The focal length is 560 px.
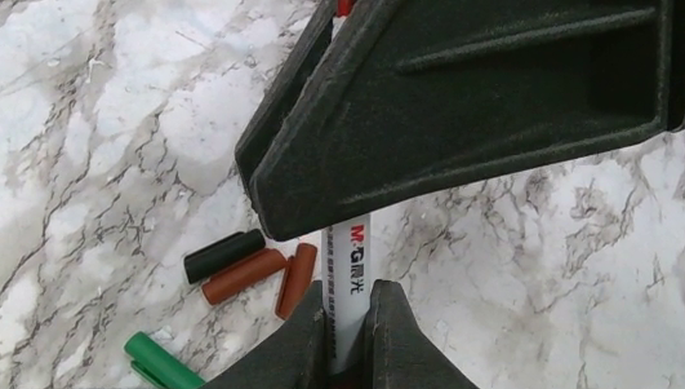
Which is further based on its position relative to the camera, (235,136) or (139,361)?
(235,136)

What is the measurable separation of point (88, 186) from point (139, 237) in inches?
1.41

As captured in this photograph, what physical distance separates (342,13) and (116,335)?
0.687ft

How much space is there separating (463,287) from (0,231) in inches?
9.09

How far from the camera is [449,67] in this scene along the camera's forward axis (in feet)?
0.338

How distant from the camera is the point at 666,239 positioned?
0.352 m

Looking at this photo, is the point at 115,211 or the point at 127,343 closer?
the point at 127,343

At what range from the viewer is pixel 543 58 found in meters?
0.109

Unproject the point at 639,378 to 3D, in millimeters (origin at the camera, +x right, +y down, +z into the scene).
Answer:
(173, 107, 307)

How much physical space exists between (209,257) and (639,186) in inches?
11.11

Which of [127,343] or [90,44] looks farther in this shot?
[90,44]

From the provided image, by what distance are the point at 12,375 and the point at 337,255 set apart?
202 mm

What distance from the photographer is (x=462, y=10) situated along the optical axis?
10.0cm

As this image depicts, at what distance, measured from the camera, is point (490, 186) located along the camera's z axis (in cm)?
33.7

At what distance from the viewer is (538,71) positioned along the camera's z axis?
0.358ft

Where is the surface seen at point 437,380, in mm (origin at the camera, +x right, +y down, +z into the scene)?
(14, 28, 81)

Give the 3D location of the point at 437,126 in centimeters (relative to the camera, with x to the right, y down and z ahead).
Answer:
(1.8, -1.3, 10.6)

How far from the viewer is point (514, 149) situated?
11.0 cm

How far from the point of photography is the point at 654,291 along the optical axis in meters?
0.334

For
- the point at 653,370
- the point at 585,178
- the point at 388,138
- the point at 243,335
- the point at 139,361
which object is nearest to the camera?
the point at 388,138

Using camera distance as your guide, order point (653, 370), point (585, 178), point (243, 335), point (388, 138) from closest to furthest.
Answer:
point (388, 138) → point (243, 335) → point (653, 370) → point (585, 178)

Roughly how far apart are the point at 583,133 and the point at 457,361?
0.205 m

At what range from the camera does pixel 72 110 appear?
29.8 centimetres
